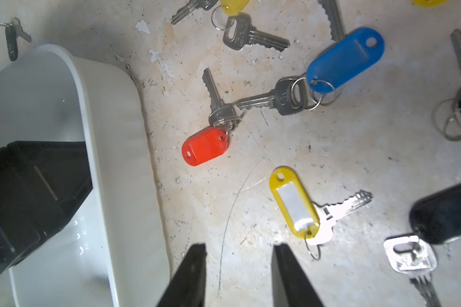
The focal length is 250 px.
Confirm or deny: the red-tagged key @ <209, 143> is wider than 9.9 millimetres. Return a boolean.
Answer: True
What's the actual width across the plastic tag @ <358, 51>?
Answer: Probably around 21 millimetres.
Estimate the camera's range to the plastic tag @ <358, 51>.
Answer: That's 151 millimetres.
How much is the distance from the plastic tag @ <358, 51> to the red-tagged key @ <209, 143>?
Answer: Approximately 122 millimetres.
